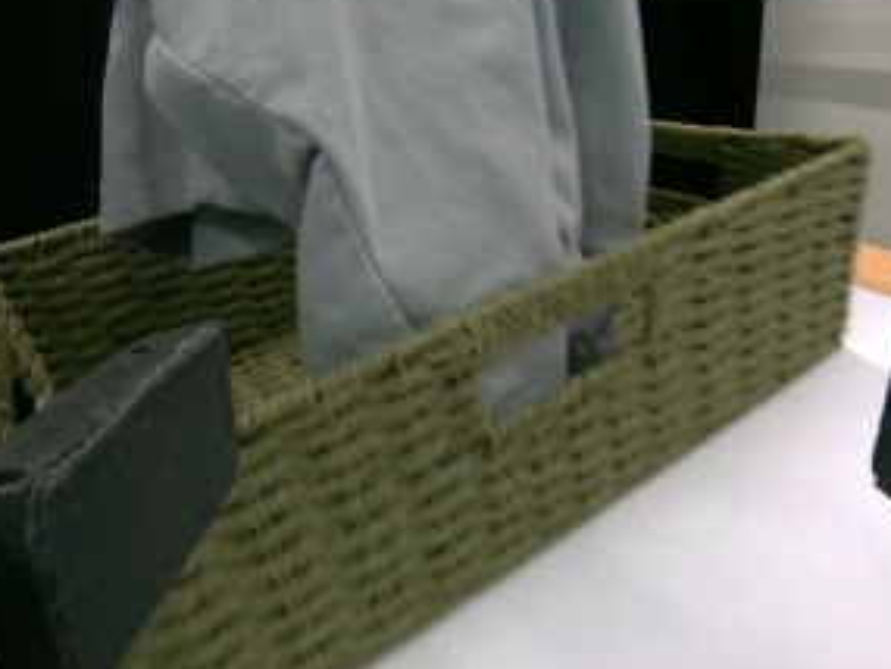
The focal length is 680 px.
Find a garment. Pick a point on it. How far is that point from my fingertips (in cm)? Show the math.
Where the fingertips would meet: at (546, 342), depth ≈ 11.2 cm
Garment: at (379, 117), depth ≈ 21.3 cm
Ahead = object depth − fingertip depth = 21.3 − 11.2 = 10.1 cm
Right of the fingertips ≈ -4.4 cm
Down from the fingertips ≈ -6.5 cm
Distance = √(ahead² + right² + down²) = √(10.1² + (-4.4)² + (-6.5)²) = 12.8 cm
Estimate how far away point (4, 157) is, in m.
0.777
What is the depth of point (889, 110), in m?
1.352
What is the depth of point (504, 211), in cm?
23.8
